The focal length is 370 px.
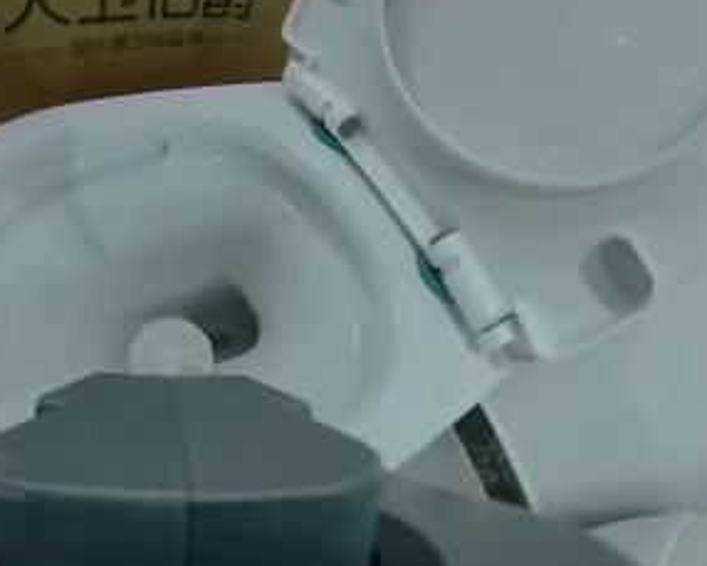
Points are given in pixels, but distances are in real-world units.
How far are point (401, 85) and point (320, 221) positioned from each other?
144mm

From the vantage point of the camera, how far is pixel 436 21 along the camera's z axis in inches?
10.34

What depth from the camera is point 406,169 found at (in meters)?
0.32

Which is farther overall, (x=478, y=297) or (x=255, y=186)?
(x=255, y=186)

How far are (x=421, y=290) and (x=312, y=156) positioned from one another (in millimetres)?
151

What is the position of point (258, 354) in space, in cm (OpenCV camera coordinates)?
(-10.1, 8.1, 40.6)

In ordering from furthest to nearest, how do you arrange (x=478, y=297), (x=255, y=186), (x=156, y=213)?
(x=255, y=186)
(x=156, y=213)
(x=478, y=297)

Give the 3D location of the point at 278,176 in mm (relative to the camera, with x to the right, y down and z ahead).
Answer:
(-70, -106, 361)

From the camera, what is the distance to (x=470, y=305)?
29.7 centimetres

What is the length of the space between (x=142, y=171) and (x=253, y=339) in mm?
243

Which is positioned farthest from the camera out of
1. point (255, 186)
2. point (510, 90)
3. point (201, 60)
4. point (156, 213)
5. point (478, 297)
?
point (201, 60)

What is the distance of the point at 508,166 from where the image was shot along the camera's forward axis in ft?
0.85

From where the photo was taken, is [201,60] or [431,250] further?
[201,60]

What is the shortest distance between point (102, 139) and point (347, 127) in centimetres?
22.0

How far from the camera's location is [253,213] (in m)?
0.39

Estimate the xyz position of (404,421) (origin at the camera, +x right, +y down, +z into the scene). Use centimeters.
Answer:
(3.8, 9.3, 26.5)

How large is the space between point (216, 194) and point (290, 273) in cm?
11.6

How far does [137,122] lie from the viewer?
26.9cm

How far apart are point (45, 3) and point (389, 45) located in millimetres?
373

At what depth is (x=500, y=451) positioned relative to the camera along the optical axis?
28.60 inches

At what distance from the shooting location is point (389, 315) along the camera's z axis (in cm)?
30.7

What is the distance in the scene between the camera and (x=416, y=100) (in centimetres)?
28.8

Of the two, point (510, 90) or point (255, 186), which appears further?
point (255, 186)
